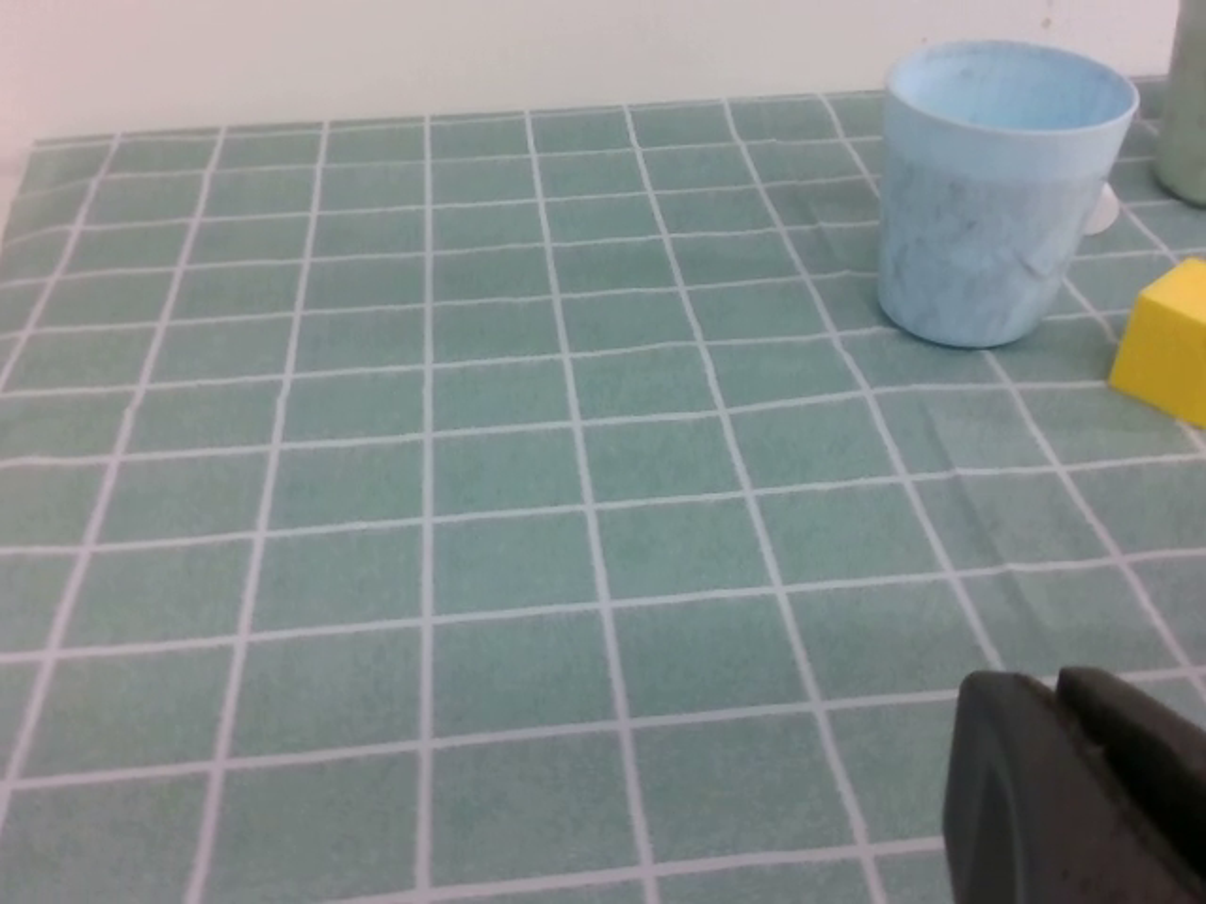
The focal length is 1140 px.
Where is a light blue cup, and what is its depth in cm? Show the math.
Pixel: (999, 187)
Edges: (912, 334), (1033, 46)
Apparent span = sqrt((1033 - 912)^2 + (334 - 46)^2) = 312 px
Actual span ≈ 10.6 cm
Depth = focal length * actual span / apparent span = 1140 * 10.6 / 312 = 38.7 cm
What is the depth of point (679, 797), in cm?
26.5
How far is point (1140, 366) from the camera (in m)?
0.376
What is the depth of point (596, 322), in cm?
42.4
